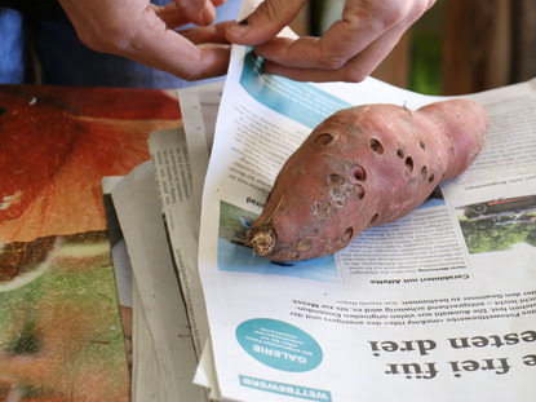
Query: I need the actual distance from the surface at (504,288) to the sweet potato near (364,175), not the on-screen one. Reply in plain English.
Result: Roughly 4.8 in in a straight line.
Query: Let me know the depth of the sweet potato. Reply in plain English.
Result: About 34.9 in from the camera.
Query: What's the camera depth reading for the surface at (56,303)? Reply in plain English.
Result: 33.3 in.
